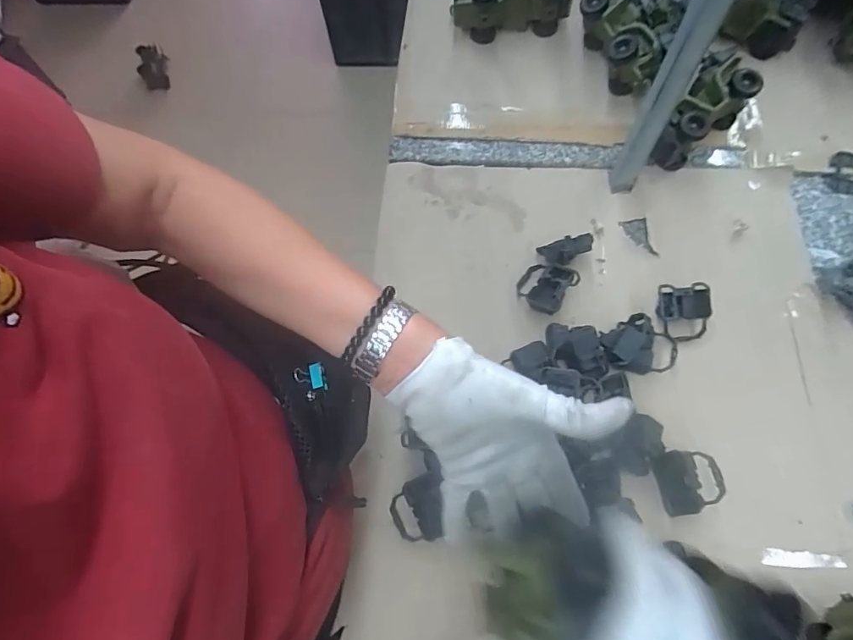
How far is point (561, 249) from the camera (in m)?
0.654
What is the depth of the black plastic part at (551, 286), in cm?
65.2
